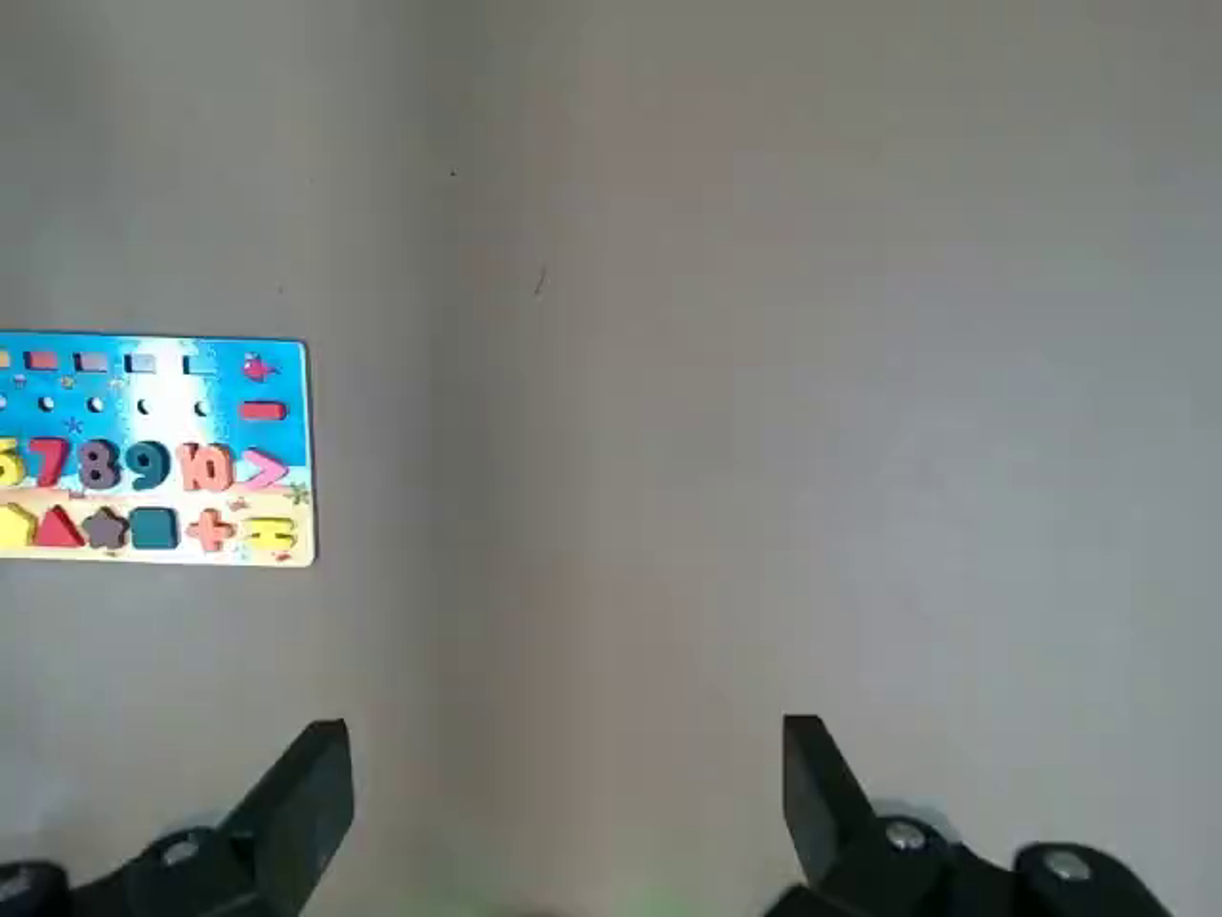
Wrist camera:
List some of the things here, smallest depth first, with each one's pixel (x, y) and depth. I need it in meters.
- red minus sign piece: [249, 409]; 0.566 m
- blue wooden puzzle board: [163, 449]; 0.572 m
- red number seven piece: [54, 451]; 0.573 m
- pink greater-than sign piece: [270, 470]; 0.574 m
- teal square piece: [149, 528]; 0.584 m
- orange plus sign piece: [210, 532]; 0.584 m
- purple star piece: [105, 530]; 0.585 m
- red triangle piece: [56, 530]; 0.585 m
- yellow pentagon piece: [18, 528]; 0.585 m

